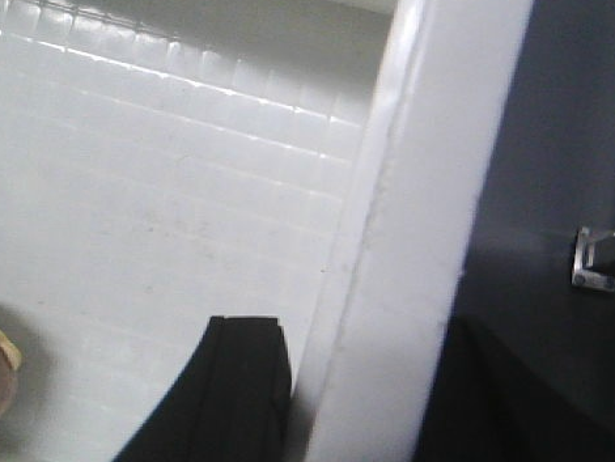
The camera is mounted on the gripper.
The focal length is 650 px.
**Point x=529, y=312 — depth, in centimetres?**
109.3

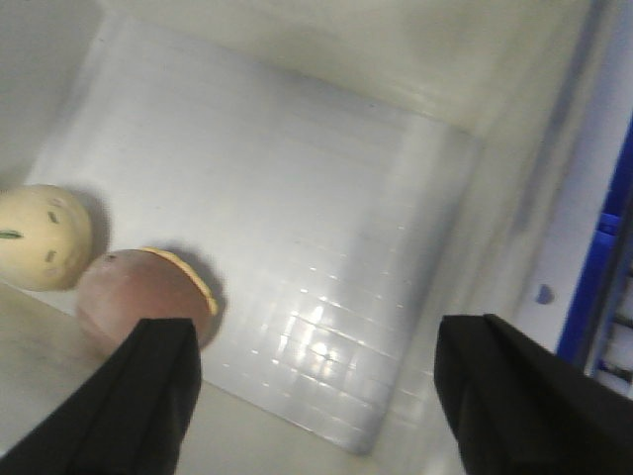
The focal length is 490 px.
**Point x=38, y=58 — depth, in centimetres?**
39.9

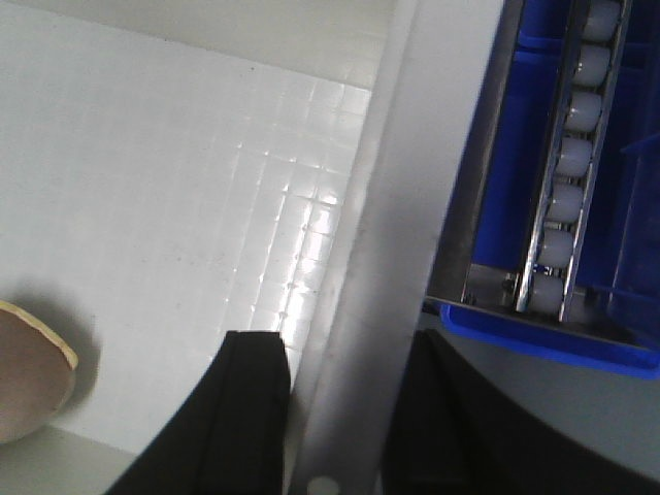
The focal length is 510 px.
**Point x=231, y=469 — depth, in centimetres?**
7.1

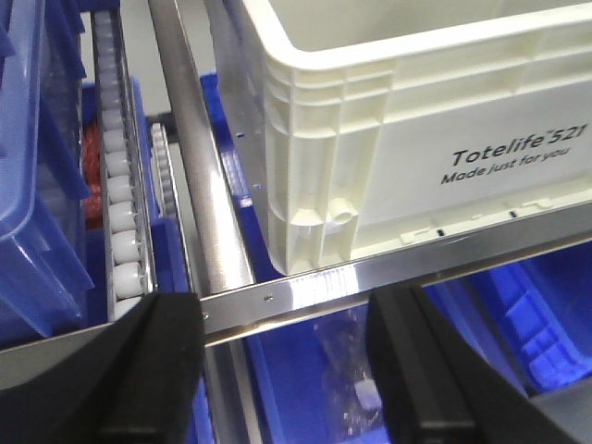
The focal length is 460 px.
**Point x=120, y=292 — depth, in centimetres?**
40.2

